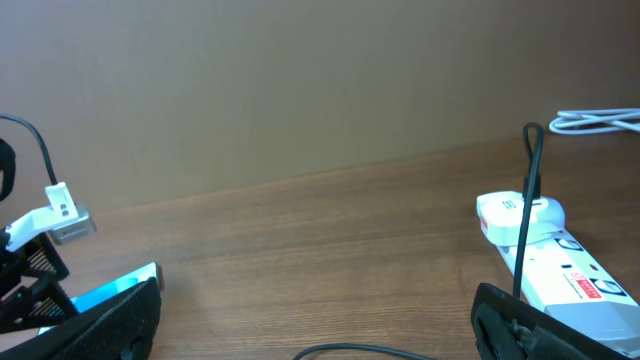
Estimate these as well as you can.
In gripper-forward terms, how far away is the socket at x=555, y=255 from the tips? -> approximately 0.167 meters
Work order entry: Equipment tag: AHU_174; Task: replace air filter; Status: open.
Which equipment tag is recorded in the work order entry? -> The recorded equipment tag is AHU_174.
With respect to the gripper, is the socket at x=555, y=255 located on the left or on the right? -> right
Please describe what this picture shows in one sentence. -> The picture shows a brown wood-grain surface against a plain wall, with a white power strip and plugged-in adapter on the right, cables, and black gripper-like parts at the left and lower edges.
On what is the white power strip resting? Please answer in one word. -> Table
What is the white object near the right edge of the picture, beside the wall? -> A coiled white cable
